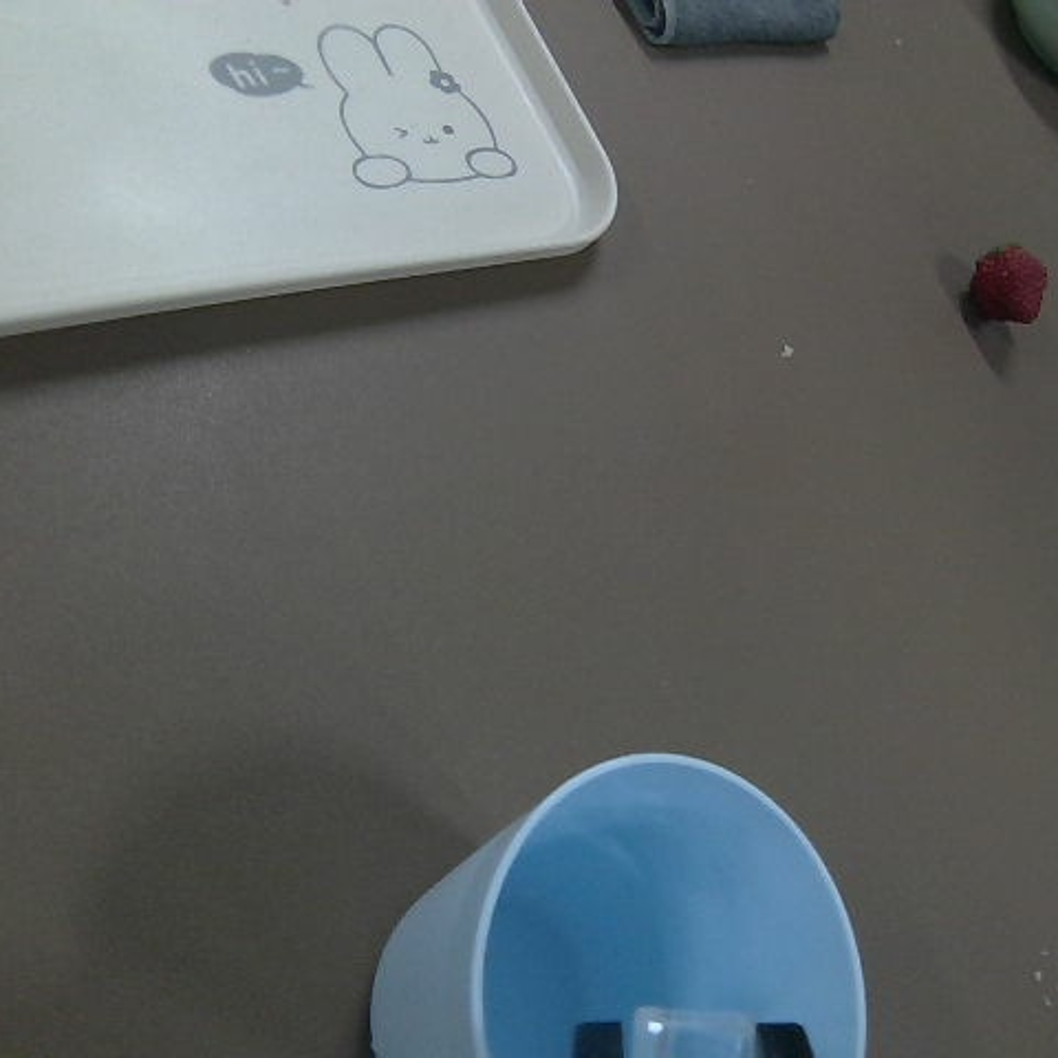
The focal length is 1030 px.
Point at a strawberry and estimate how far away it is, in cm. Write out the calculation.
Position in the image: (1010, 276)
Edge pixels: (1000, 317), (1018, 246)
Size in the image = √((1018 - 1000)² + (317 - 246)²) = 73 px
True size ≈ 3.0 cm
Distance = focal length · true size / size in the image = 1030 · 3.0 / 73 = 42.3 cm
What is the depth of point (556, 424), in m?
0.309
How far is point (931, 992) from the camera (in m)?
0.295
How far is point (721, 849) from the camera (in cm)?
20.1
